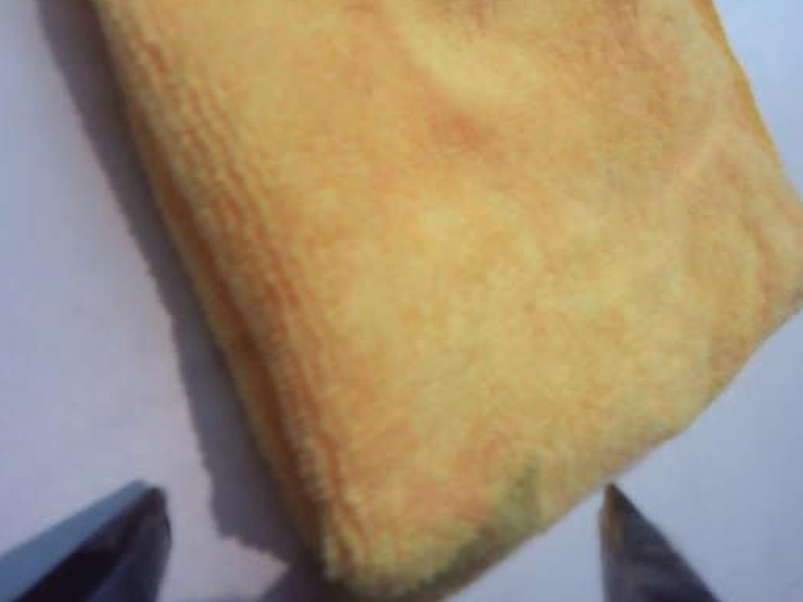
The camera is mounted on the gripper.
Question: How far is the yellow rag at 486,218 in front of your fingers, counting only the gripper's forward direction? (in cm) Tell me briefly.
Answer: Roughly 4.8 centimetres.

Question: Need to align with the yellow rag at 486,218: what's my horizontal and vertical correction? (in cm) Answer in a sentence.
Answer: Move the gripper 1.6 centimetres right and 1.9 centimetres up.

